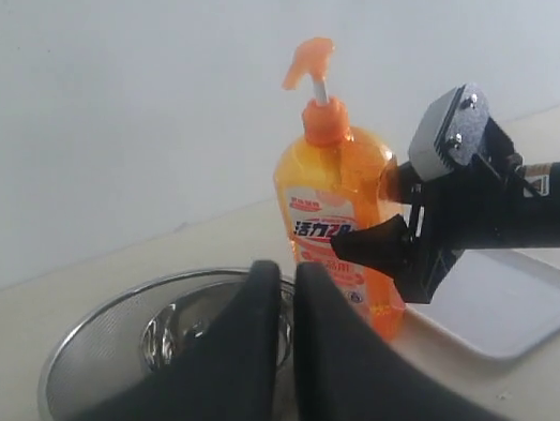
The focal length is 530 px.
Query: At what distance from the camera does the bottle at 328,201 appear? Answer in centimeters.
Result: approx. 39.8 cm
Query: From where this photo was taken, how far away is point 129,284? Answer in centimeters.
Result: approx. 60.2 cm
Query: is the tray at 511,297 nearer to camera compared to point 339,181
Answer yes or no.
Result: no
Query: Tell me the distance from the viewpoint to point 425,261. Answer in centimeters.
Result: approx. 33.7 cm
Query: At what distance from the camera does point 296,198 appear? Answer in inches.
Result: approx. 16.3 in
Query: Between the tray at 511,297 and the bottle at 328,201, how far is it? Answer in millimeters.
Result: approx. 258 mm
